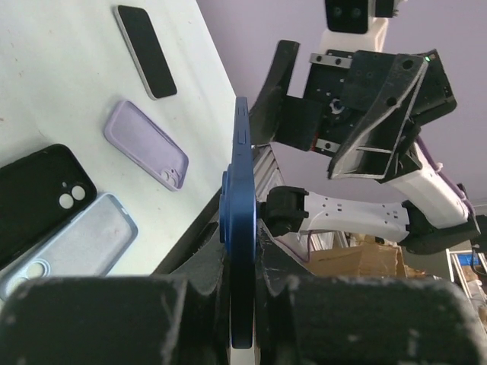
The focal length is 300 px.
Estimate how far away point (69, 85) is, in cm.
36.0
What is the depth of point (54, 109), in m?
0.338
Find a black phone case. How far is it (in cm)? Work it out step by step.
Location: (34, 182)
Edges: (7, 165), (52, 234)
Span in pixels = √((52 − 7)² + (234 − 165)²) = 82 px
Physical span ≈ 8.0 cm
Distance from the camera = focal length × physical span / span in pixels = 300 × 8.0 / 82 = 29.3 cm
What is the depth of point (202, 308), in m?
0.045
